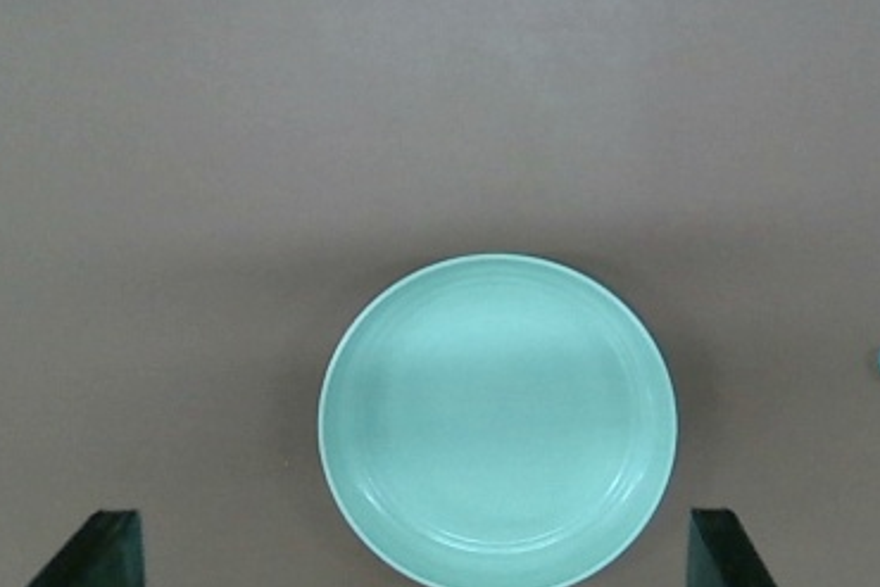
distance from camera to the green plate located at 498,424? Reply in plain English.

The distance between the lens and the green plate located at 498,424 is 52.6 centimeters.

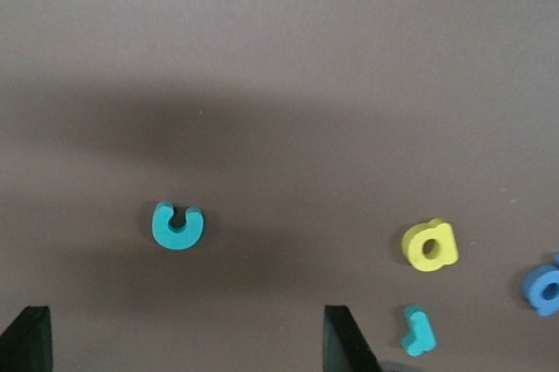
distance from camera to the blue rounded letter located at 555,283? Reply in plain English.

The distance between the lens and the blue rounded letter located at 555,283 is 26.7 centimeters.

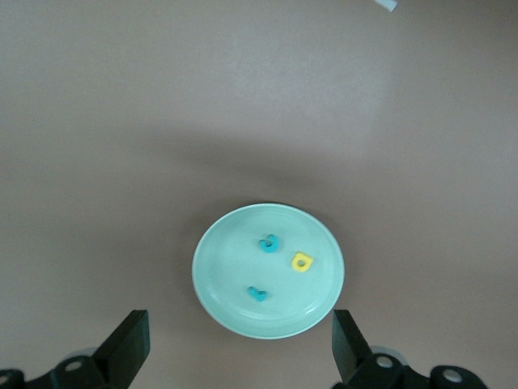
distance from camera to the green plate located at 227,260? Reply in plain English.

The distance between the lens and the green plate located at 227,260 is 42.6 centimeters.

